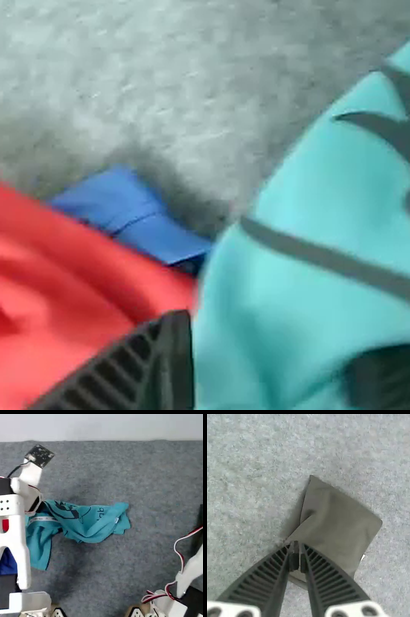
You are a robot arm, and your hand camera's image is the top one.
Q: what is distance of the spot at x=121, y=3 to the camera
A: The camera is 25.7 centimeters from the spot at x=121, y=3.
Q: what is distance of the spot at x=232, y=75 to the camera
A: The camera is 24.8 centimeters from the spot at x=232, y=75.
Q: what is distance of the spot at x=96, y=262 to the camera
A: The camera is 22.3 centimeters from the spot at x=96, y=262.
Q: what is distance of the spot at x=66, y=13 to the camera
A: The camera is 26.2 centimeters from the spot at x=66, y=13.
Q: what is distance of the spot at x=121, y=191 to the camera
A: The camera is 23.9 centimeters from the spot at x=121, y=191.
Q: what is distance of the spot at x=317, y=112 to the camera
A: The camera is 24.1 centimeters from the spot at x=317, y=112.
